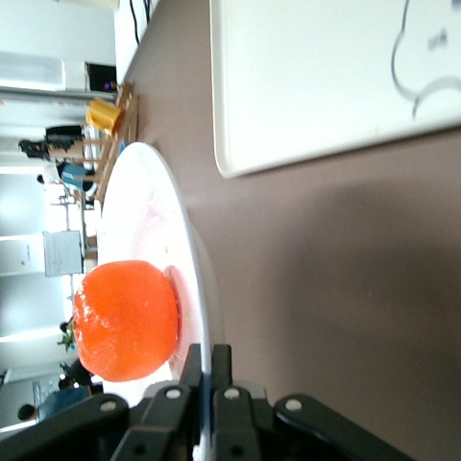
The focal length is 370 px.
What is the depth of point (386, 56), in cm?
20.7
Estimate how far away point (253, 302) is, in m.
0.387
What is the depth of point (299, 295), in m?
0.307
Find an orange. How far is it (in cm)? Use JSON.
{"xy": [125, 319], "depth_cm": 20.7}
